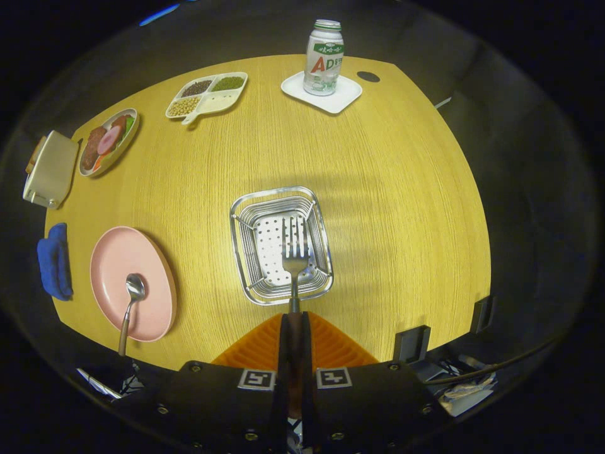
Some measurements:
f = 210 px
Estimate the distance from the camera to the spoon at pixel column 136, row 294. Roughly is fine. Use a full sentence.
The camera is separated from the spoon at pixel column 136, row 294 by 9 inches.
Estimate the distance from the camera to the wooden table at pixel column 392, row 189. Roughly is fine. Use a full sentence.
The camera is separated from the wooden table at pixel column 392, row 189 by 11 inches.
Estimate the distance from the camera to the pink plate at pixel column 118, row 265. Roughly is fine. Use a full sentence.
The camera is separated from the pink plate at pixel column 118, row 265 by 10 inches.
